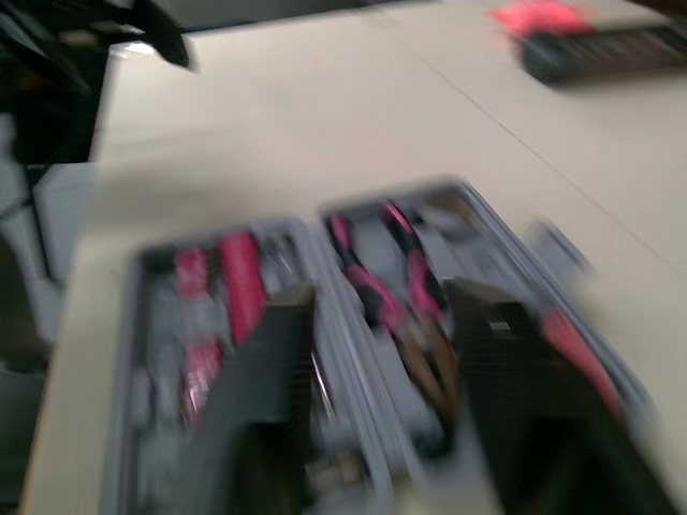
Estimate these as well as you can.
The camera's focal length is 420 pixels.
how far between the spot at pixel (129, 319) and the spot at pixel (491, 206)
Give it in centimeters. Tell me briefly.
25.6 centimeters or so.
Depth estimate for the spot at pixel (185, 348), please. Give it in centimeters. Answer in a sentence.
The spot at pixel (185, 348) sits about 22.7 centimeters away.
For this image, is the camera closer to the spot at pixel (129, 319) or not, when compared with the spot at pixel (281, 324)? (Y/N)
N
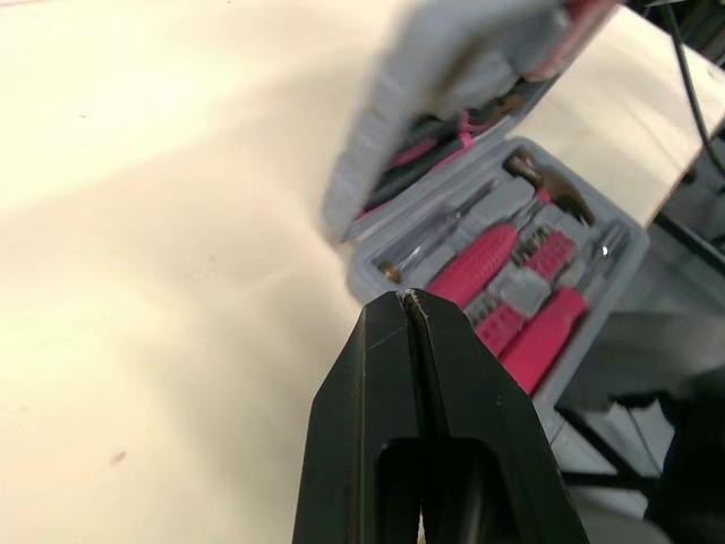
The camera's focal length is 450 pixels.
how far between the spot at pixel (303, 237) and the spot at pixel (436, 254)
Give it in centimeters. Tell me briefly.
7.5 centimeters or so.
Depth estimate for the spot at pixel (537, 262), please. Give it in centimeters. Answer in a sentence.
The spot at pixel (537, 262) sits about 26.5 centimeters away.
For this image, is the camera closer to the spot at pixel (117, 473) or not, when compared with the spot at pixel (303, 237)? (Y/N)
Y
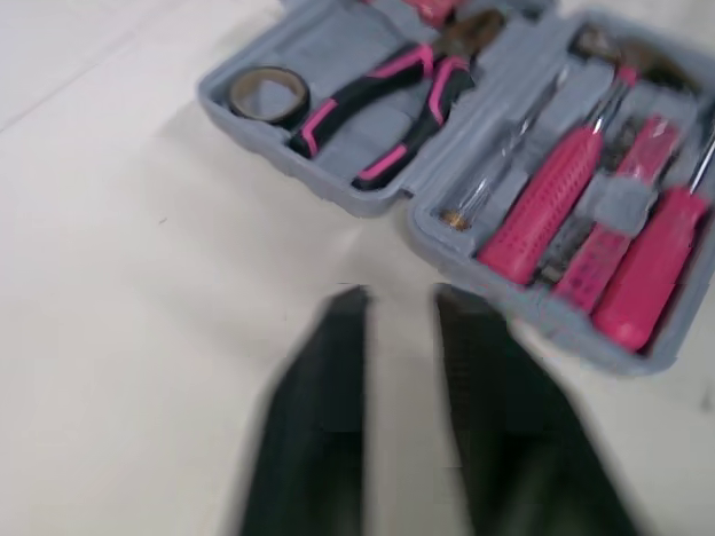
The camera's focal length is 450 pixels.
how far between the spot at pixel (472, 269) and the spot at pixel (692, 79)
Give it in centimeters. Tell me briefly.
18.6 centimeters or so.
Depth estimate for the spot at pixel (664, 328), please. Give it in centimeters. Answer in a sentence.
The spot at pixel (664, 328) sits about 17.8 centimeters away.
For this image, is the camera closer to the spot at pixel (472, 269) or not, when compared with the spot at pixel (237, 9)? (Y/N)
Y
